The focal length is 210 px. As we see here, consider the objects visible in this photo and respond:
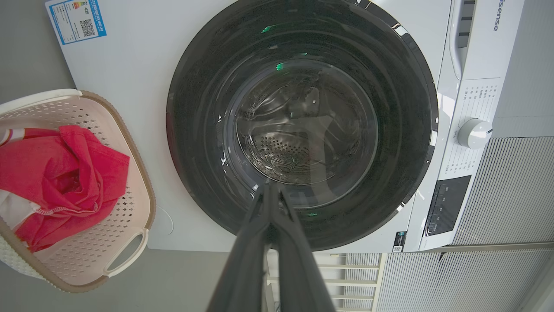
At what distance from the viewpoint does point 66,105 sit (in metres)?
0.291

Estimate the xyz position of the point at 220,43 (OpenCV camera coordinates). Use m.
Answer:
(-0.081, -0.156, 0.295)

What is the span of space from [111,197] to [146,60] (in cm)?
25.8

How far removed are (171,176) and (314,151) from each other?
0.301m

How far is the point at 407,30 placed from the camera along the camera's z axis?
0.909ft

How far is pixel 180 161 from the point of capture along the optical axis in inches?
14.58

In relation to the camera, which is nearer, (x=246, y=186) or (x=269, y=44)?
(x=269, y=44)

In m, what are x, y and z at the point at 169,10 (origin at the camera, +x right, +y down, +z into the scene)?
(-0.167, -0.218, 0.311)

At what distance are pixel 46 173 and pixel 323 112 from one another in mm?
415

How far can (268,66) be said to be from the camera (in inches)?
13.29

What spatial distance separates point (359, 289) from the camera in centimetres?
142.9

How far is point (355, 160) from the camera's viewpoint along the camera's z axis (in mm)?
381

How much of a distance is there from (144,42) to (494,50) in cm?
53.7

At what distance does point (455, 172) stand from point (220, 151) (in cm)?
43.2

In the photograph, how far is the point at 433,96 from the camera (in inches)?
11.19

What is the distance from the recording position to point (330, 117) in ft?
1.230

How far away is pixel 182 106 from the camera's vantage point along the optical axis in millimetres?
335

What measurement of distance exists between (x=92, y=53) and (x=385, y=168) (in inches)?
21.80

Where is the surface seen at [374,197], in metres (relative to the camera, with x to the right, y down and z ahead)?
(0.175, 0.082, 0.378)

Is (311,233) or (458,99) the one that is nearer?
(458,99)
